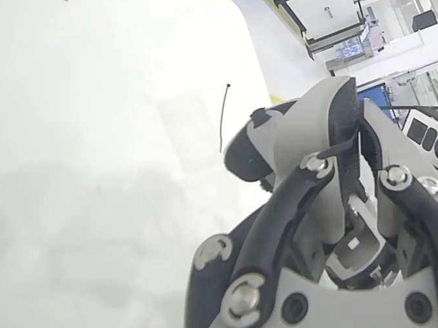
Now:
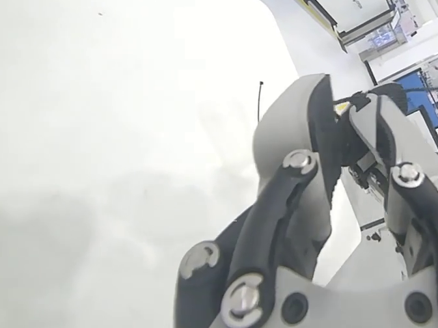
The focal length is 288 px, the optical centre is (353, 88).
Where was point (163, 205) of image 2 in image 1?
[113, 202]
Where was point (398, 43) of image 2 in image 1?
[365, 56]
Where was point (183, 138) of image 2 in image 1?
[141, 135]
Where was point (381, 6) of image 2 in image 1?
[351, 19]
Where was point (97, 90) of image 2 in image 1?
[53, 77]
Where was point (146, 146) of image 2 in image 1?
[100, 139]
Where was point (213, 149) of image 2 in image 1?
[170, 148]
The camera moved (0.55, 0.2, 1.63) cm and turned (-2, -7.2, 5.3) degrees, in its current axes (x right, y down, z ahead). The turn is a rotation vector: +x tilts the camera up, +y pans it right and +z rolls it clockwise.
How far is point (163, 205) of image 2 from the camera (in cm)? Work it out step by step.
Match in image 1: (113, 202)
Lens distortion: small
Without the rotation = (113, 202) rotated by (2, 7.2, -5.3) degrees = (181, 199)
Shift in x = 181 - 163 = 18 px
Pixels from centre = 181 - 353 = -172 px
Depth = (focal length · move right - pixels from centre · move ahead) / shift = (288 · 0.55 - (-172) · 1.63) / 18 = (158.4 - (-280.36)) / 18 = 438.76 / 18 = 24.4 cm
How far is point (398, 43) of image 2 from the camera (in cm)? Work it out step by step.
Match in image 1: (365, 56)
Lens distortion: small
Without the rotation = (365, 56) rotated by (2, 7.2, -5.3) degrees = (398, 43)
Shift in x = 398 - 398 = 0 px, too small to triangulate
Depth by eye ≈ 362.6 cm
